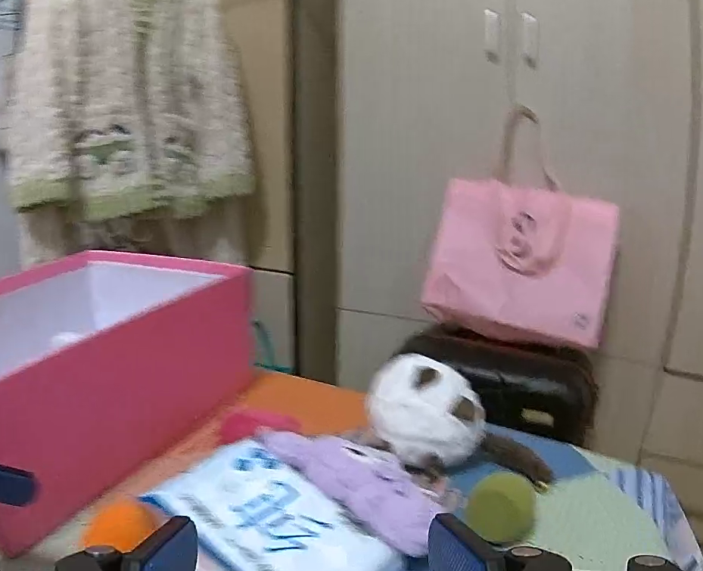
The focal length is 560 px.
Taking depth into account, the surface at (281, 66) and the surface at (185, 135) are 0.29 metres apart.
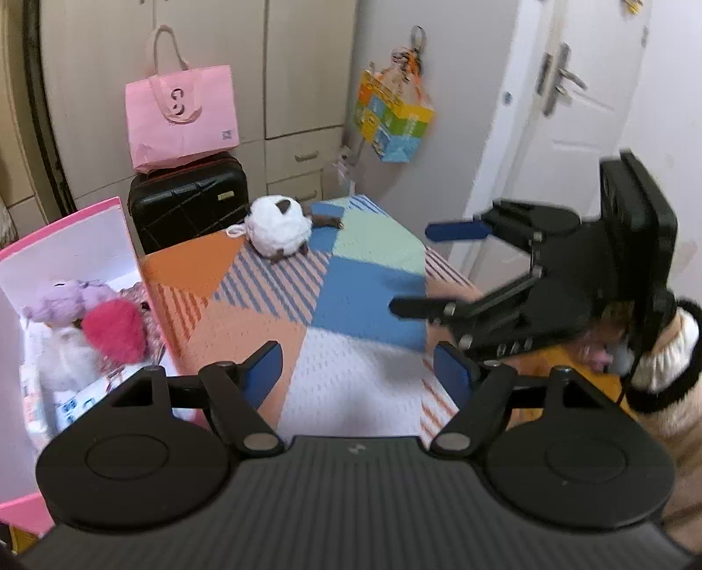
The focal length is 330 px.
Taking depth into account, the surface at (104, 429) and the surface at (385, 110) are 0.97 metres apart.
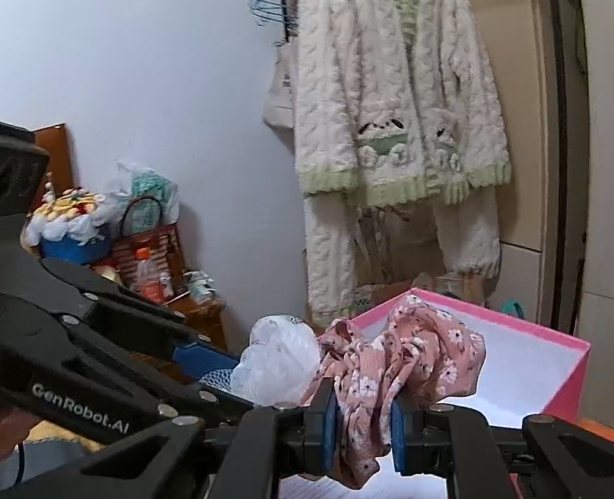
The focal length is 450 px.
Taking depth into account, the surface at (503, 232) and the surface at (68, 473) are 1.35 metres apart.
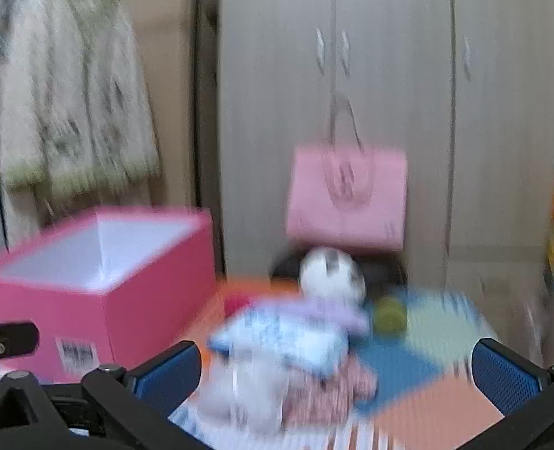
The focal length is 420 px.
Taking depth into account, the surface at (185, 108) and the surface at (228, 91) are 0.22 metres apart.
